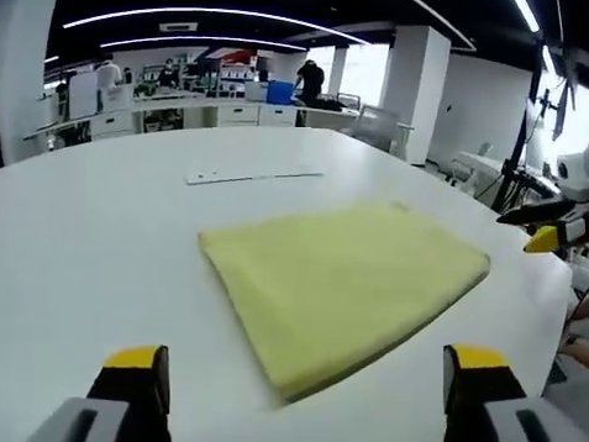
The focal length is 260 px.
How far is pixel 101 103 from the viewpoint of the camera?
63.99 inches

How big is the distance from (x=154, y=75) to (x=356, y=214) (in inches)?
247.69

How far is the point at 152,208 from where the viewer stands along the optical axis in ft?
1.226

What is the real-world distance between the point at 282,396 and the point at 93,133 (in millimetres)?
2431

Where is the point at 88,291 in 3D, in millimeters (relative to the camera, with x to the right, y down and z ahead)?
(-227, 71, 211)

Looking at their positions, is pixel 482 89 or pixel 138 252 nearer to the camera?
pixel 138 252

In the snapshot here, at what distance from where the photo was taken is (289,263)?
0.285m

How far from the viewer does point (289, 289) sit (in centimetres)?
24.9

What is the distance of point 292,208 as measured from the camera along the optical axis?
416 millimetres

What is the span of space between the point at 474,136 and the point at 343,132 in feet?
8.735

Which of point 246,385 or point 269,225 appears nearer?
point 246,385

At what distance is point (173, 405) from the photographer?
135 mm

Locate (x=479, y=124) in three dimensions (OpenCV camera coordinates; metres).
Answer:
(3.171, -1.764, 3.468)

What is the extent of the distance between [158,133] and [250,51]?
607.0 cm

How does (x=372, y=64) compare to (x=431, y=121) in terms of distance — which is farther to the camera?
(x=372, y=64)

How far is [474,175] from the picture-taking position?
2020mm

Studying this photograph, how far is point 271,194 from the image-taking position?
45.3cm
